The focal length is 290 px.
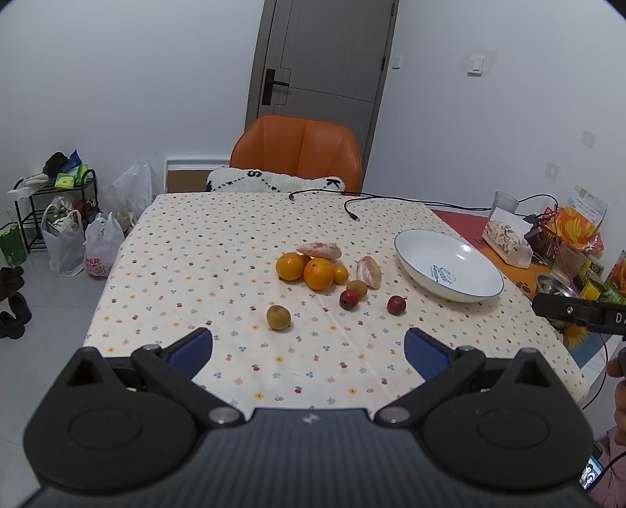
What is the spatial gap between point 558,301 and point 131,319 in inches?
16.16

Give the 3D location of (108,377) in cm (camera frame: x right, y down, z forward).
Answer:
(-5.8, 3.4, 6.4)

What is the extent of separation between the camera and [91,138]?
132.6 centimetres

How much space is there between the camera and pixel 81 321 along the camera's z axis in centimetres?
108.2

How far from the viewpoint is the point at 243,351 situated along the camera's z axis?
280 millimetres

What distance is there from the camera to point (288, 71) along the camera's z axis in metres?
1.506

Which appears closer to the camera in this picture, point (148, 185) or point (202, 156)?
point (148, 185)

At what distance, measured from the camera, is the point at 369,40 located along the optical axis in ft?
4.895

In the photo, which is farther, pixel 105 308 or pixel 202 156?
pixel 202 156

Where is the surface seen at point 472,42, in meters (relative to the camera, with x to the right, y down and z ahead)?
(0.775, -1.047, 0.923)

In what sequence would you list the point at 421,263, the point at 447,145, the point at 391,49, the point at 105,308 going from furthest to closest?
the point at 391,49 → the point at 447,145 → the point at 421,263 → the point at 105,308

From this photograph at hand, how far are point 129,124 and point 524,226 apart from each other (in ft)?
6.469

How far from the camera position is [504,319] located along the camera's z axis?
0.387 meters

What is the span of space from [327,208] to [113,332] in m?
0.507

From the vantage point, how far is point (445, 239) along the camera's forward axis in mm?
525

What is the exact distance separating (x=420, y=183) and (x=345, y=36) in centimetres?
108.5

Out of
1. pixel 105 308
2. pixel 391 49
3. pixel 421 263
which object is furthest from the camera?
pixel 391 49

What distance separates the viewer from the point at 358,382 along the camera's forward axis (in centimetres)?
26.8

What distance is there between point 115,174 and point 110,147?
180 mm

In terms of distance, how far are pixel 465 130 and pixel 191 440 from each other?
1.456 m

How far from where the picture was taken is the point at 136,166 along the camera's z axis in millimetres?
1374

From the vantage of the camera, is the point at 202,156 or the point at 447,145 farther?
the point at 202,156

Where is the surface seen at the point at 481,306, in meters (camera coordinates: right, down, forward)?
(0.279, 0.073, 0.412)
